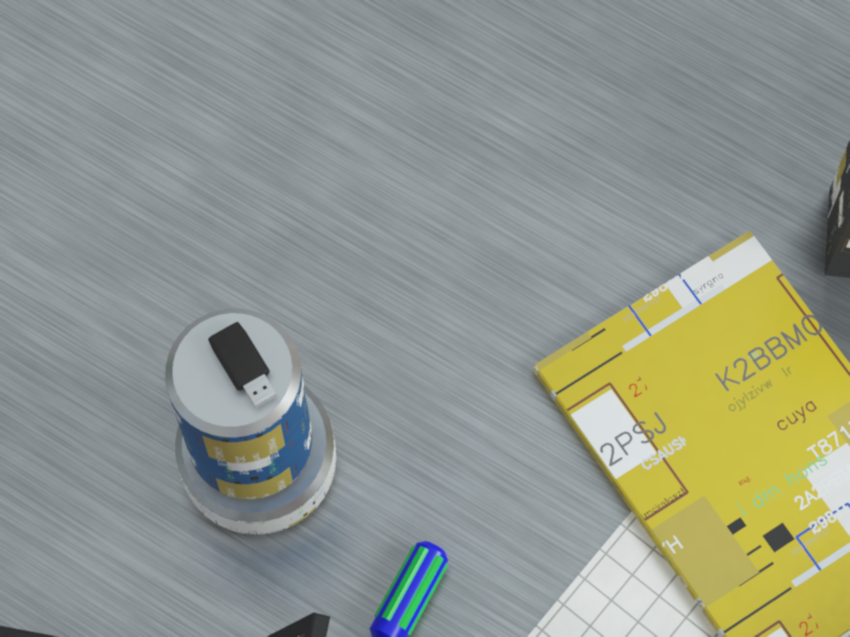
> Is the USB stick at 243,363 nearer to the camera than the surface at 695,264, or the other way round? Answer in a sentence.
Of the two, the surface at 695,264 and the USB stick at 243,363, the one nearest the camera is the USB stick at 243,363.
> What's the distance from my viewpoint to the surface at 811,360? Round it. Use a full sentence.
The camera's distance to the surface at 811,360 comes out to 131 centimeters.
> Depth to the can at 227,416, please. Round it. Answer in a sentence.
The distance from the camera to the can at 227,416 is 115 centimeters.
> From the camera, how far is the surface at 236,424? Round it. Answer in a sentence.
Relative to the camera, the surface at 236,424 sits at a depth of 114 centimeters.
